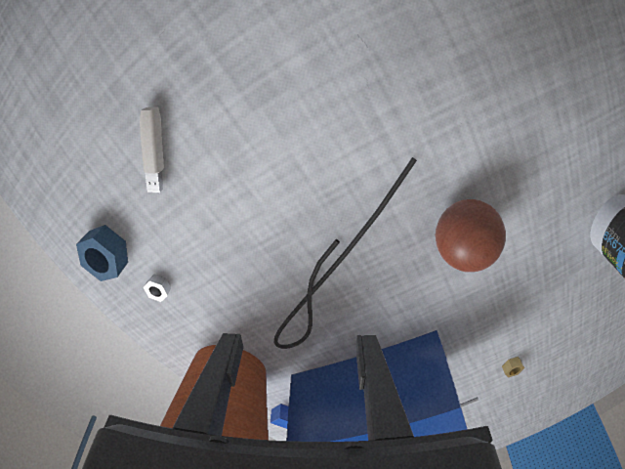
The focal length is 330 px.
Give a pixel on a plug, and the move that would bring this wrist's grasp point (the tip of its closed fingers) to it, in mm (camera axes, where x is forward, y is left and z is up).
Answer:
[151, 148], offset (33, 78, 85)

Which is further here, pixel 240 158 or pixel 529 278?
pixel 529 278

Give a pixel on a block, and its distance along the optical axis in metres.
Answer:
(342, 403), 0.222 metres

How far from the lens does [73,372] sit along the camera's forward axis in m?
1.95

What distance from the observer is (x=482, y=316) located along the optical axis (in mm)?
227

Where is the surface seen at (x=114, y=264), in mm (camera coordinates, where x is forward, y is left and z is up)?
(187, 128, -19)

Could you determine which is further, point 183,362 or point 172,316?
point 183,362

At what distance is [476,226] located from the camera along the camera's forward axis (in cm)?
14.7

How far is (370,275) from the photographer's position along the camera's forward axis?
206 millimetres

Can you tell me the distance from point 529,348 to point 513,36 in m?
0.27

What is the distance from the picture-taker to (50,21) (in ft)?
0.39

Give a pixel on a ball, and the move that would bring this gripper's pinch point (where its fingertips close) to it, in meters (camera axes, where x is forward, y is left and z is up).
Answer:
[470,235], offset (0.027, -0.082, 0.040)

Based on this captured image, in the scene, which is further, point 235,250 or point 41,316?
point 41,316

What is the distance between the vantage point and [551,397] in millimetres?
316

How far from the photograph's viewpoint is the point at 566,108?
14.1 centimetres

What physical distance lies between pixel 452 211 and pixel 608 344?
32.8 cm

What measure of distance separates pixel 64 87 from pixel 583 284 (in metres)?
0.40

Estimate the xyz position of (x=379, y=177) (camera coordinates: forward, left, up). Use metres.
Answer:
(0.171, -0.035, 0.030)

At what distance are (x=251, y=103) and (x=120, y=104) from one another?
0.07 meters

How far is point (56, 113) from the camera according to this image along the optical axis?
0.15 metres

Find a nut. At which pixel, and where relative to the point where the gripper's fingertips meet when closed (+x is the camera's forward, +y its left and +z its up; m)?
[155,291], offset (0.095, 0.107, 0.000)
